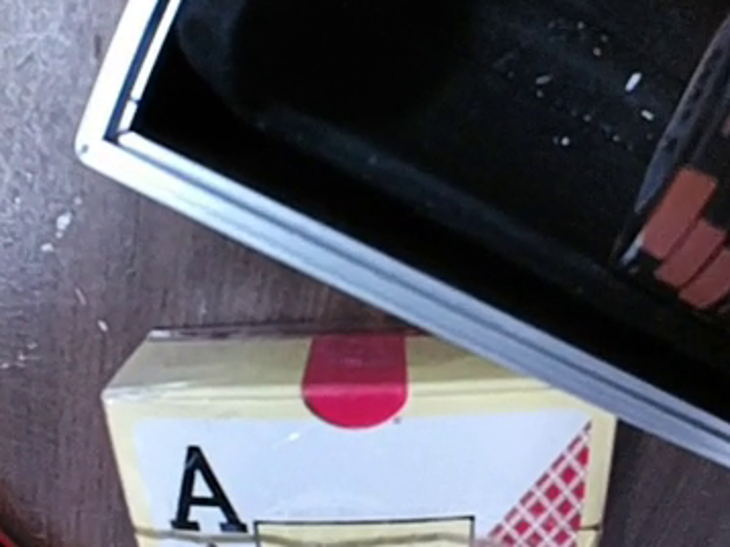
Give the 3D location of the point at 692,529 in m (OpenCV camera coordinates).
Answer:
(0.058, 0.046, 0.109)

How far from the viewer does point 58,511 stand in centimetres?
11.1

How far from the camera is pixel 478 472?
0.08 meters

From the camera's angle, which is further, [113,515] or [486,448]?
[113,515]

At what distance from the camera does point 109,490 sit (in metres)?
0.11

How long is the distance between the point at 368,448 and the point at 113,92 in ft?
0.16

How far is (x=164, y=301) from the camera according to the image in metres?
0.10

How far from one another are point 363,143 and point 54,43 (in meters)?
0.05

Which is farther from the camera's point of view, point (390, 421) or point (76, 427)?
point (76, 427)

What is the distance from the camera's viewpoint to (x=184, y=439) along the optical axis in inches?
3.25

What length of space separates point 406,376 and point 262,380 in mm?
18

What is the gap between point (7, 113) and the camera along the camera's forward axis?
0.09 meters

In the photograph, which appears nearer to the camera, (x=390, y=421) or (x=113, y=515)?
(x=390, y=421)

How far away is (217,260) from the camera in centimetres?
9.8

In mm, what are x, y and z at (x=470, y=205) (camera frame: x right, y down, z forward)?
(11, -7, 70)

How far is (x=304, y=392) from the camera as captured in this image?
8.1cm

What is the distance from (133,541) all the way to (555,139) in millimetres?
96

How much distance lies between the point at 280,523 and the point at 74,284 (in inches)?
1.85

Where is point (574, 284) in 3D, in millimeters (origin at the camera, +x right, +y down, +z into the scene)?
(22, 1, 72)

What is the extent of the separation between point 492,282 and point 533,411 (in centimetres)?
2.2

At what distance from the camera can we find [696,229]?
0.179 feet
